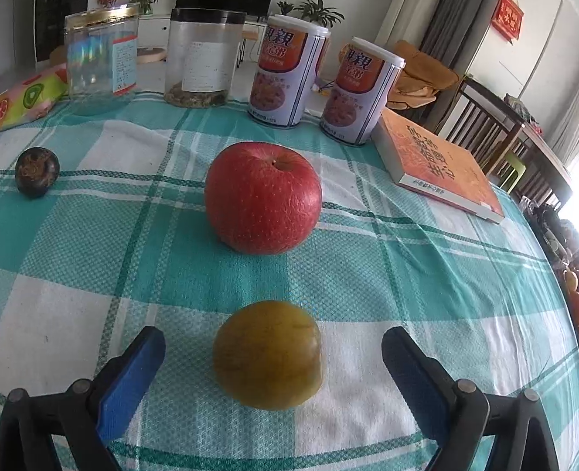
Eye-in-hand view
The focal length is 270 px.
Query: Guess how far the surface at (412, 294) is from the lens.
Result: 17.9 centimeters
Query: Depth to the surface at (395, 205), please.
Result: 24.0 centimeters
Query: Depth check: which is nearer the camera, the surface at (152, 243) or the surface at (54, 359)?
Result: The surface at (54, 359)
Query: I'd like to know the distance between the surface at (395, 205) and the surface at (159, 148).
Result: 21.9 centimeters
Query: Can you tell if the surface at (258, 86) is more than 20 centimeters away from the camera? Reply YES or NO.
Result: YES
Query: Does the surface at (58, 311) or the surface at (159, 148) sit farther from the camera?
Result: The surface at (159, 148)
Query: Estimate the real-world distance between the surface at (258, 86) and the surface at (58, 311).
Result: 26.4 centimeters
